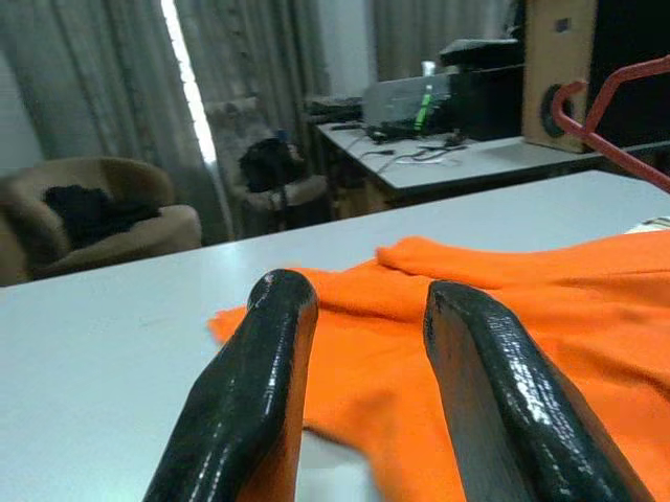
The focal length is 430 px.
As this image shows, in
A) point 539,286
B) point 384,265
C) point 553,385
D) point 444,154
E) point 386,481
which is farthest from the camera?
point 444,154

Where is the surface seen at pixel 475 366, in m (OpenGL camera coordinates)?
(0.022, -0.019, -0.069)

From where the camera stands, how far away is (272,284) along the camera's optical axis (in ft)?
0.29

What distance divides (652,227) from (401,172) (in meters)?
0.54

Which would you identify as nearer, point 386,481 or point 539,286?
point 386,481

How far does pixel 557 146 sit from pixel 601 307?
73.5 centimetres

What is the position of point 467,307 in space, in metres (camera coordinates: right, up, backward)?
(0.024, -0.011, -0.079)

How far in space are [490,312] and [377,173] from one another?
0.85 meters

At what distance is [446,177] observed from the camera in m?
0.82

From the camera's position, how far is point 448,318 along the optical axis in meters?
0.09

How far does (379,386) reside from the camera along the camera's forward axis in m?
0.24

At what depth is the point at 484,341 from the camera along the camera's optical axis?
0.225 ft

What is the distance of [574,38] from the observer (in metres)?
0.81

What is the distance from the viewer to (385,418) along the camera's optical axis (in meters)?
0.23

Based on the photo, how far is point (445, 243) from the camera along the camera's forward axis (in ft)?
1.66

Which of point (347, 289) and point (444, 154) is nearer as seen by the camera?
point (347, 289)

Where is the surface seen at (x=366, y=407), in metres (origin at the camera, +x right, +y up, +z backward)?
(0.017, -0.088, -0.237)

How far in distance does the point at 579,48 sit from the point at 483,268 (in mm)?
659

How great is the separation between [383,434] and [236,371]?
18.1cm

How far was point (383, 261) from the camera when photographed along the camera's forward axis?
448mm

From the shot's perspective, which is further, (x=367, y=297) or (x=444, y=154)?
(x=444, y=154)

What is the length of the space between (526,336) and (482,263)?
0.34 meters

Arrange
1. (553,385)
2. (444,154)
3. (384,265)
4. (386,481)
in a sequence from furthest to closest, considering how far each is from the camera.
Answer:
1. (444,154)
2. (384,265)
3. (386,481)
4. (553,385)
